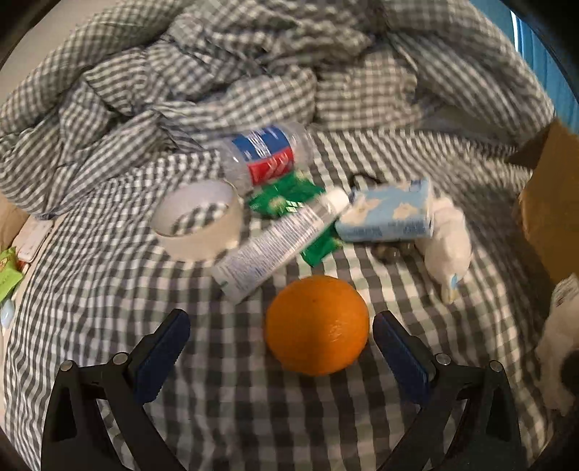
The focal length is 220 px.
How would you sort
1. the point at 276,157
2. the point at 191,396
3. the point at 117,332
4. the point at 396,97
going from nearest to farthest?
the point at 191,396
the point at 117,332
the point at 276,157
the point at 396,97

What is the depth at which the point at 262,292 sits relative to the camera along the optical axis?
14.6cm

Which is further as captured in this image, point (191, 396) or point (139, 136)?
point (139, 136)

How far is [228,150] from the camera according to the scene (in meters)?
0.191

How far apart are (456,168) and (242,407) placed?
0.366 metres

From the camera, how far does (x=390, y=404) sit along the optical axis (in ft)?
0.299

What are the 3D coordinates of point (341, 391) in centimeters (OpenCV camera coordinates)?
(3.3, 7.9, 10.2)

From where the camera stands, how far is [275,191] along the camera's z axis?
0.634ft

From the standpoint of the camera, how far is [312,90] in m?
0.269

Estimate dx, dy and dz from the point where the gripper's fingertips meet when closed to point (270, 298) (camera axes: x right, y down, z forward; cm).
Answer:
(-0.7, -0.2, 1.3)

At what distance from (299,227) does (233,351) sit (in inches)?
3.70

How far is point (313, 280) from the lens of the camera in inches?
4.49

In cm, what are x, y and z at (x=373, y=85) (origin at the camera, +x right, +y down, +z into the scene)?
(13.9, -24.4, 25.0)

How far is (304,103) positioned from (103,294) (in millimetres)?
343

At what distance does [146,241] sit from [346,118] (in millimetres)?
313

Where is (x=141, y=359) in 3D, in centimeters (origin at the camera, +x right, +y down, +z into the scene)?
(-5.0, 4.0, 6.1)

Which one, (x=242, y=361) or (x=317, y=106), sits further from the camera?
(x=317, y=106)

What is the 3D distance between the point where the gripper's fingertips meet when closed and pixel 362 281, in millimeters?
59

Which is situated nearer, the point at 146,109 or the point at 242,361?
the point at 242,361

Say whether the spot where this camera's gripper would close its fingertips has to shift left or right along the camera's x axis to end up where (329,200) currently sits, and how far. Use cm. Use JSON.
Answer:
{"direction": "right", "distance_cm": 3.6}

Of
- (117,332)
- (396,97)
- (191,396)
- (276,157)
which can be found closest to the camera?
(191,396)

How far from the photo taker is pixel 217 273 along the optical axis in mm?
153

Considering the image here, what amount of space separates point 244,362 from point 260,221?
0.120 metres

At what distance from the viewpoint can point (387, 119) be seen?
0.889 feet

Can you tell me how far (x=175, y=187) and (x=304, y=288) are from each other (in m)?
0.221

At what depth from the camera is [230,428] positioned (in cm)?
9.1

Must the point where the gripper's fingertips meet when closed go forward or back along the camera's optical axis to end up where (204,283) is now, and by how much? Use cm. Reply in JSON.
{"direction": "forward", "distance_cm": 2.5}
